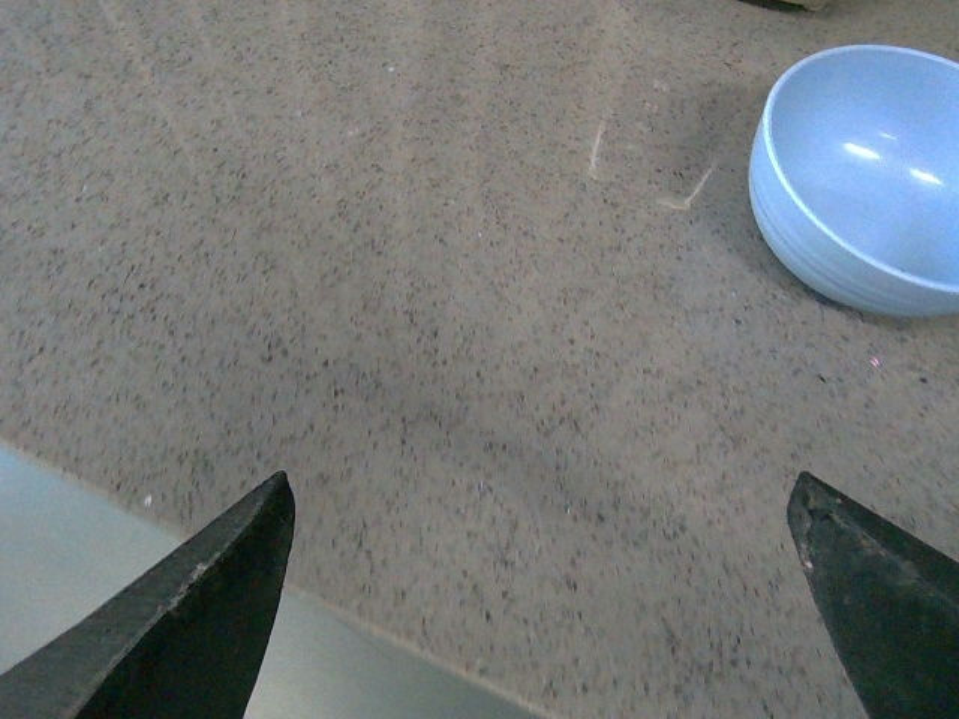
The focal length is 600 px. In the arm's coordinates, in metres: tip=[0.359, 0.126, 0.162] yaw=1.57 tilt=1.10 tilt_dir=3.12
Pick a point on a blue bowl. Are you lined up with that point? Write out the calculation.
Blue bowl: at (854, 165)
Where the gripper would land, going straight down: (481, 628)
Gap right in the picture ≈ 0.187 m
Gap up in the picture ≈ 0.216 m
Picture right, in the arm's axes = (cos(yaw), sin(yaw)) = (cos(1.57), sin(1.57)) = (0.001, 1.000)
Picture up, in the arm's axes = (-sin(yaw), cos(yaw)) = (-1.000, 0.001)
Move = gap right × picture right + gap up × picture up = 0.187 × (0.001, 1.000) + 0.216 × (-1.000, 0.001) = (-0.216, 0.187) m
Goal = tip + move = (0.359, 0.126) + (-0.216, 0.187) = (0.143, 0.313) m
Distance to move = √((-0.216)² + 0.187²) = 0.286 m
Lined up (within 0.02 m)? 0.286 ≥ 0.02, so no
